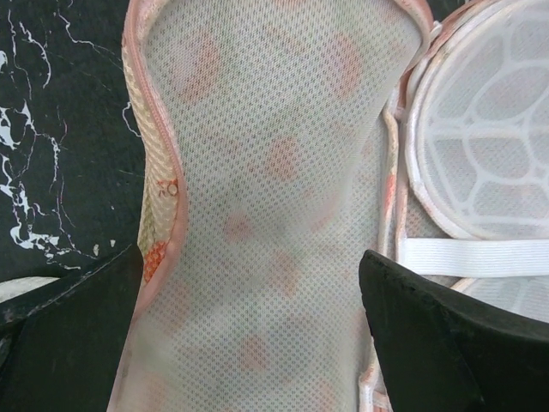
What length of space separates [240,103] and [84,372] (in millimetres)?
119

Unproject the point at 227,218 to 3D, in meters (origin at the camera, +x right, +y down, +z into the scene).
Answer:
(-0.024, 0.006, 0.189)

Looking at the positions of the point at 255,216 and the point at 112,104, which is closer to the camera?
the point at 255,216

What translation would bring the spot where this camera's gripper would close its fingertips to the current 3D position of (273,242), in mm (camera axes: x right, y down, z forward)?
(10, 1, 63)

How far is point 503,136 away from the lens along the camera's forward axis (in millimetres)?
230

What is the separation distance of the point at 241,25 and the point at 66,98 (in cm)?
13.2

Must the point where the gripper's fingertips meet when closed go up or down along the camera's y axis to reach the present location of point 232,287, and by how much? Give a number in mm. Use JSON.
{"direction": "down", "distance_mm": 26}

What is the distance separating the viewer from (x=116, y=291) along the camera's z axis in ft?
0.388

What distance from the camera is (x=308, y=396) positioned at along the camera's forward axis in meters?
0.224

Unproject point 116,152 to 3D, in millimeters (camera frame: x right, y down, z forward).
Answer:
(-98, -33, 224)

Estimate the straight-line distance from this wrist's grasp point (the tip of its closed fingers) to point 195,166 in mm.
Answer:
50

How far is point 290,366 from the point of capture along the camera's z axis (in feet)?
0.718

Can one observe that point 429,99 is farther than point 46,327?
Yes

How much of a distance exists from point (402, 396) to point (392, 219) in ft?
0.444

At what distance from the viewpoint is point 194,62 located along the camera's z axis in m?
0.148

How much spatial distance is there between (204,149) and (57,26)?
137 mm

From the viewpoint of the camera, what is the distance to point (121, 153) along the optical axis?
0.737 ft

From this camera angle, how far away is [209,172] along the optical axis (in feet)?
0.569

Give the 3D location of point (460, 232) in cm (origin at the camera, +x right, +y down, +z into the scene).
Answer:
(11.0, 1.6, 22.6)

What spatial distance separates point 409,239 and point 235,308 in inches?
4.36

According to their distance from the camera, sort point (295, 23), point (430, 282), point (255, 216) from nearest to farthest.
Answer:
1. point (430, 282)
2. point (295, 23)
3. point (255, 216)

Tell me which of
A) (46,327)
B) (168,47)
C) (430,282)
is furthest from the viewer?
(168,47)

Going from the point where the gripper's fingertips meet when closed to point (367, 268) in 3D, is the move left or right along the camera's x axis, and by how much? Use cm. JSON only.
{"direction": "right", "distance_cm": 4.4}

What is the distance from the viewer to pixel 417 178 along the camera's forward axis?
21.8 centimetres

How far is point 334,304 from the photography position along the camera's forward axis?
0.752 feet

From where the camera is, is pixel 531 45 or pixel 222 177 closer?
pixel 222 177

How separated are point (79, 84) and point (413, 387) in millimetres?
231
